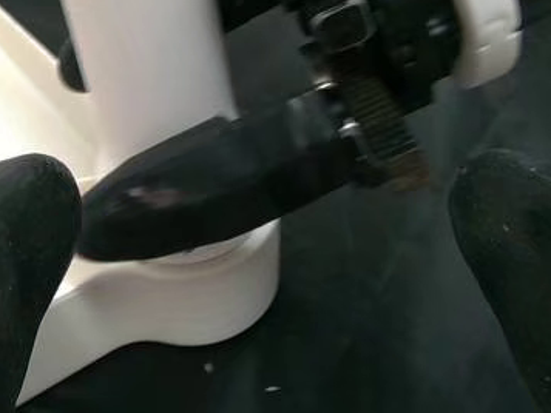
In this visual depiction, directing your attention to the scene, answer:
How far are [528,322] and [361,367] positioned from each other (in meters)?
0.121

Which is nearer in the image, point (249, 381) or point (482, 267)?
point (482, 267)

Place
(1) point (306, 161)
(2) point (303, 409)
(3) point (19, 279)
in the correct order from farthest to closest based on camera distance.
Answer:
(2) point (303, 409)
(1) point (306, 161)
(3) point (19, 279)

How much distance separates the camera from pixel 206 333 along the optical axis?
204 mm

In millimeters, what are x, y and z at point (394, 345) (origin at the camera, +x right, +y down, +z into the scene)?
(37, 44, 208)

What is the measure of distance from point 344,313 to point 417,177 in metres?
0.092

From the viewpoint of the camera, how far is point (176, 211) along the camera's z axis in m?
0.129

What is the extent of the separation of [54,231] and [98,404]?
126mm

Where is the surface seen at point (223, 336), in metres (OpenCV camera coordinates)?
(-0.018, 0.042, 0.208)

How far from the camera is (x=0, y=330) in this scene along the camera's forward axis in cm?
6.7

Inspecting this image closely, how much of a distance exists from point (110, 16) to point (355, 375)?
0.431 ft

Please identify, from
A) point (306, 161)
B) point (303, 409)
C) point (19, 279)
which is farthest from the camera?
point (303, 409)

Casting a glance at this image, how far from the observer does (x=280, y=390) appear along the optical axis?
7.80 inches

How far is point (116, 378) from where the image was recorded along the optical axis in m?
0.204

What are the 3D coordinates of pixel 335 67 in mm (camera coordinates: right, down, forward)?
(12, -29, 128)

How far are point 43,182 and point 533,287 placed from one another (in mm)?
67

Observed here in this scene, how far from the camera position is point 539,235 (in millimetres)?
81

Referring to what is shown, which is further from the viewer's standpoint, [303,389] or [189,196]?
[303,389]

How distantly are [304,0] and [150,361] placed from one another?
0.132m

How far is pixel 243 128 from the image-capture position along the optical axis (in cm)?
12.8

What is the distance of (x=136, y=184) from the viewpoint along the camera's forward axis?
13.1 cm

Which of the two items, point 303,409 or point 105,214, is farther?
point 303,409

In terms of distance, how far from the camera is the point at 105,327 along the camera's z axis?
196 mm
